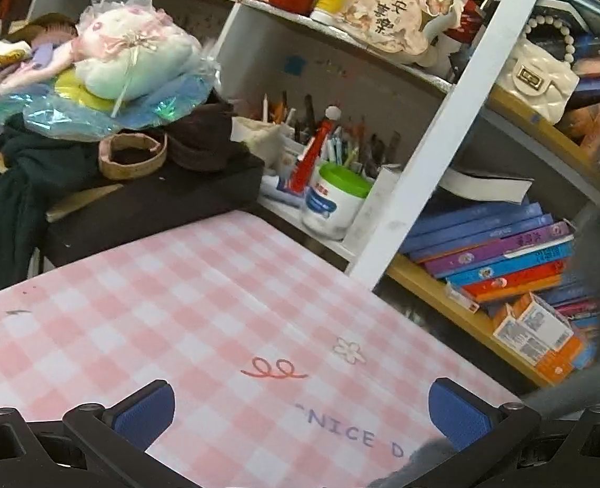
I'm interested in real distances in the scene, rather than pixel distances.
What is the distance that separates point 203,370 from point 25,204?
0.833 ft

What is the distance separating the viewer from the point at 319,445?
0.278m

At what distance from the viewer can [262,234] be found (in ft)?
1.789

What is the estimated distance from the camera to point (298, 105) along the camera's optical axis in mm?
743

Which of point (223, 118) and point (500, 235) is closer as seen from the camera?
point (223, 118)

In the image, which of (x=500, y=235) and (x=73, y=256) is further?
(x=500, y=235)

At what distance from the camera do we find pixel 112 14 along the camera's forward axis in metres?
0.442

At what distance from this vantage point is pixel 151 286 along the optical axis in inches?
13.84

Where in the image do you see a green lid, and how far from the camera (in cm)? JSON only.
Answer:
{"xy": [345, 180], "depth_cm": 59.3}

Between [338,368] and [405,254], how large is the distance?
0.286m

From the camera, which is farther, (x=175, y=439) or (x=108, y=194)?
(x=108, y=194)

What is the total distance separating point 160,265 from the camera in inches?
15.13

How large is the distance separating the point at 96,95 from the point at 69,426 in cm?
46.3

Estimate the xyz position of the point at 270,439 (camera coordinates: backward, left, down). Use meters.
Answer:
(-0.264, 0.022, 0.144)

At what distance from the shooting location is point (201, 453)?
0.229 meters

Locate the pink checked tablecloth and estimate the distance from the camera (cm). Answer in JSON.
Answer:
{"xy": [175, 293], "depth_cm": 36.0}

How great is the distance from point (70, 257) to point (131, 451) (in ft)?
1.089

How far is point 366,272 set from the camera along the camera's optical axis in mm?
539

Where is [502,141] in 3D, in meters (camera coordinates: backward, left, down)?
(-0.660, -0.382, -0.204)
